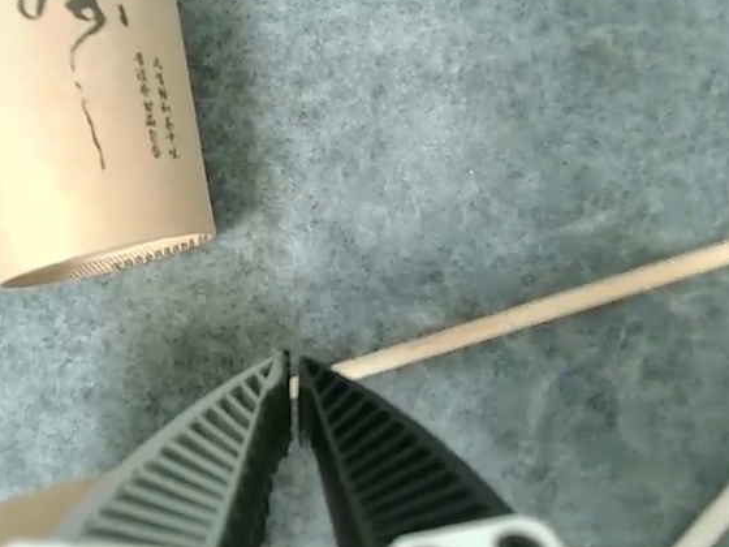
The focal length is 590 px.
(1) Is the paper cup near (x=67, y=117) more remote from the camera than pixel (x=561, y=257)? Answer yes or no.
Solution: No.
